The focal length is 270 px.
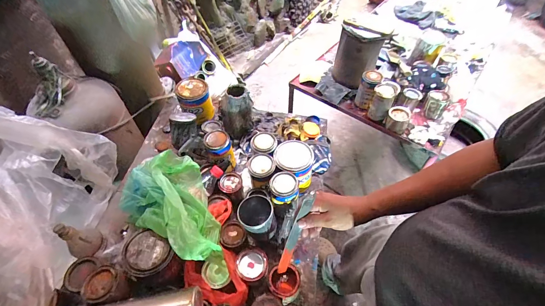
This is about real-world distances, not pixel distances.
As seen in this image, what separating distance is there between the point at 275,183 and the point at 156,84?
700 millimetres

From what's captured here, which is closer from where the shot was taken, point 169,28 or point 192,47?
point 192,47

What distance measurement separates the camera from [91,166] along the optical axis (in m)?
0.790

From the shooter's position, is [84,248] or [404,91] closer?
[84,248]

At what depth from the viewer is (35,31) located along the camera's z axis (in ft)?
3.375

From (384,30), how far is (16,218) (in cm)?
178.1

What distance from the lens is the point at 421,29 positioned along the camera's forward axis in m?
1.365

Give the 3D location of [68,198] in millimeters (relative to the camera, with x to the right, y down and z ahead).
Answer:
(-564, 126, 752)

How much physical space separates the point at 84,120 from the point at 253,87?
150.0 centimetres

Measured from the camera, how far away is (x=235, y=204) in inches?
29.05

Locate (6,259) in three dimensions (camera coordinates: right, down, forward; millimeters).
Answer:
(-519, 209, 531)

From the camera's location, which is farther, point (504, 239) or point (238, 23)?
point (238, 23)

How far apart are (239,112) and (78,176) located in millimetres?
512

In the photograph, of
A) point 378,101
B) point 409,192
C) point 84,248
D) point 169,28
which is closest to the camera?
point 409,192

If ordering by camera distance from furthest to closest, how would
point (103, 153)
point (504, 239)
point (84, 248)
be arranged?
point (103, 153) > point (84, 248) > point (504, 239)

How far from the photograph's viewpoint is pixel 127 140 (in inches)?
37.42

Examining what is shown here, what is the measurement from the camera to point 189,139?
31.22 inches

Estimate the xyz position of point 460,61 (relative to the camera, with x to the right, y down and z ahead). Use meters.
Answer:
(0.820, -0.399, 1.186)

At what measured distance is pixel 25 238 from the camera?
57.7 cm

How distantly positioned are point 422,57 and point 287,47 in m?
1.661

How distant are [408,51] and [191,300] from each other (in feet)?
4.184

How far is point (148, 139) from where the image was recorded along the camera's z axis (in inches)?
36.41

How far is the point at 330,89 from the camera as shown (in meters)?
1.087
